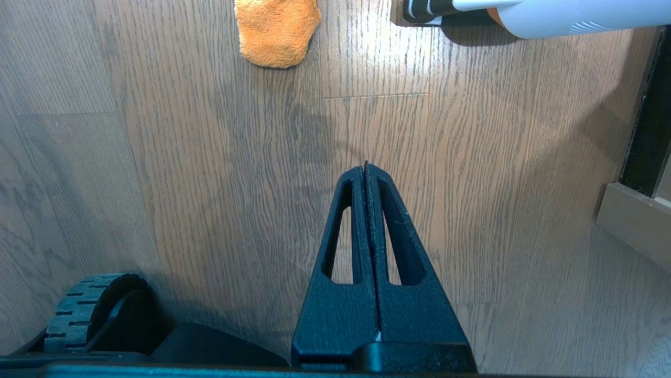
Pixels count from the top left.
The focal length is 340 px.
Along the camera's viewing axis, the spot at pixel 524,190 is 42 centimetres out.
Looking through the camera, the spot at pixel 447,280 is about 46 centimetres away.
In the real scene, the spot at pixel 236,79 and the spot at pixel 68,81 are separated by 21 centimetres, point to point.
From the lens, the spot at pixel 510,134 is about 40 centimetres away.
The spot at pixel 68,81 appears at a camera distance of 41 centimetres.
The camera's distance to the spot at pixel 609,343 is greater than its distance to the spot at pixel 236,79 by 7 centimetres.
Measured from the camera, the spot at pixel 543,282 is 45 centimetres away.
